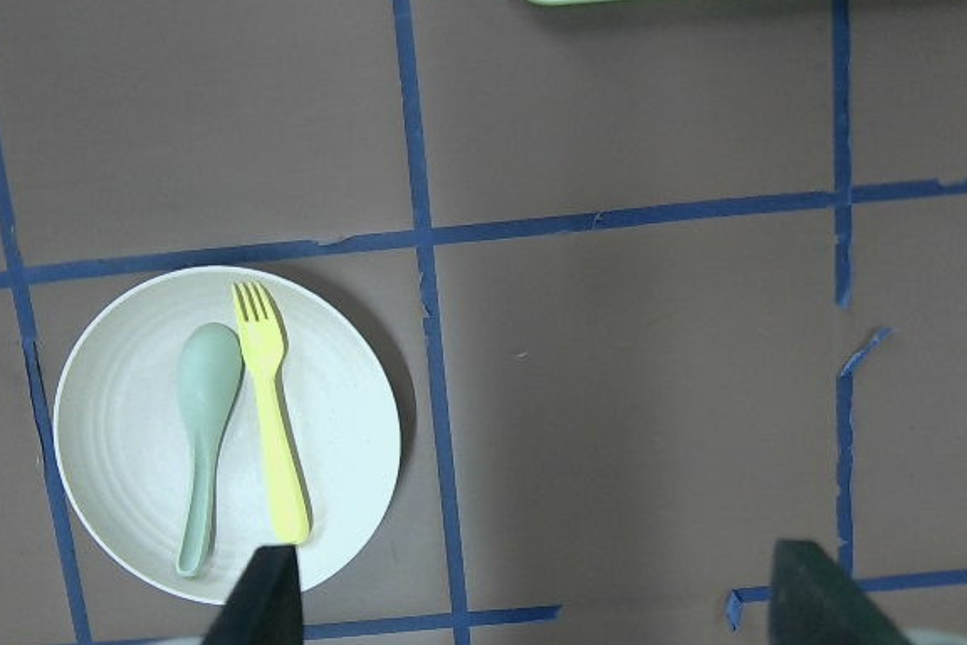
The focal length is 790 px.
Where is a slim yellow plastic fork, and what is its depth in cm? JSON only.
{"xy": [256, 313], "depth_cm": 44.7}
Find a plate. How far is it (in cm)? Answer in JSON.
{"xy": [118, 425], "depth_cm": 46.3}
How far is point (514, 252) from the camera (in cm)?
45.0
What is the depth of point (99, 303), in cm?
46.0
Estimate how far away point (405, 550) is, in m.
0.48
